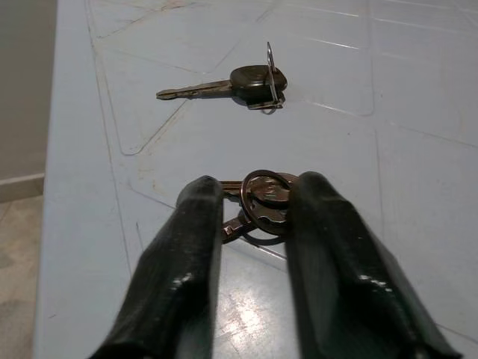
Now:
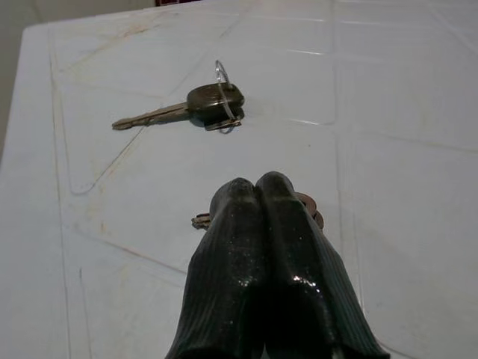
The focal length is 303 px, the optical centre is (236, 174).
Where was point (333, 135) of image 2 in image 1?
[371, 127]
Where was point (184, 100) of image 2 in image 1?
[228, 78]
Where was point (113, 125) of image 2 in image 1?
[158, 94]
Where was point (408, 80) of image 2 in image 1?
[442, 83]
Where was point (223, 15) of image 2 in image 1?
[258, 0]
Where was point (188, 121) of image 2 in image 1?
[230, 99]
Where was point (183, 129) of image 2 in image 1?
[225, 105]
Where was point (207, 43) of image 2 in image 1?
[244, 26]
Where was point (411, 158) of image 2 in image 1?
[445, 155]
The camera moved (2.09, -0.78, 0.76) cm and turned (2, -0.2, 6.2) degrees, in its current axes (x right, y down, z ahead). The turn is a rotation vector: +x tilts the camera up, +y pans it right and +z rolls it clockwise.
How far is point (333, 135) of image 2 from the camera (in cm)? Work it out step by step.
In image 1: (371, 127)
Lens distortion: small
Corrected for the turn = (371, 127) rotated by (-2, 0.2, -6.2) degrees = (366, 123)
Disparity in x = 366 − 333 = 33 px
Pixels from centre = 366 − 236 = 130 px
Depth = (focal length × move right − pixels from centre × move ahead) ÷ disparity = (303 × 2.09 − 130 × 0.76) ÷ 33 = (633.27 − 98.8) ÷ 33 = 534.47 ÷ 33 = 16.2 cm
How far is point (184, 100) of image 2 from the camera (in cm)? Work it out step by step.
In image 1: (228, 78)
Lens distortion: small
Corrected for the turn = (228, 78) rotated by (-2, 0.2, -6.2) degrees = (219, 91)
Disparity in x = 219 − 184 = 35 px
Pixels from centre = 219 − 236 = -17 px
Depth = (focal length × move right − pixels from centre × move ahead) ÷ disparity = (303 × 2.09 − (-17) × 0.76) ÷ 35 = (633.27 − (-12.92)) ÷ 35 = 646.19 ÷ 35 = 18.5 cm
